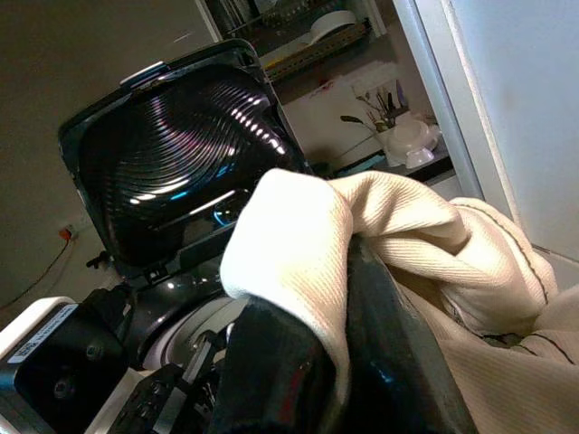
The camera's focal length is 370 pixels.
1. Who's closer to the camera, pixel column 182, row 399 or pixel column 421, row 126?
pixel column 182, row 399
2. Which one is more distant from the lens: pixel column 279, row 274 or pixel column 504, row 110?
pixel column 504, row 110
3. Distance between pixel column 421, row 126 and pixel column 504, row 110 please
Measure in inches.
28.9 inches
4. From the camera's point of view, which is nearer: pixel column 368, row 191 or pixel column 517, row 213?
pixel column 368, row 191
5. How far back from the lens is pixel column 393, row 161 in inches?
40.5 inches
